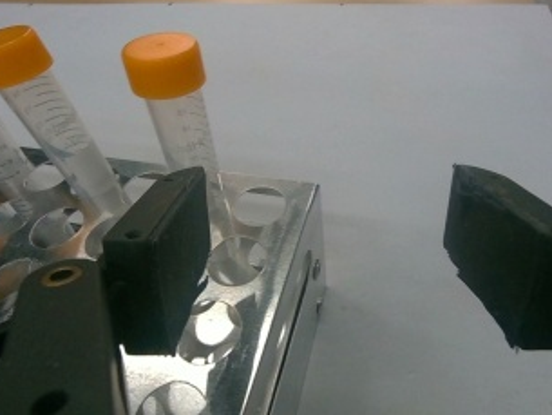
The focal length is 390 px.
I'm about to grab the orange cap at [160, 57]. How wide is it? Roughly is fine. 2 centimetres
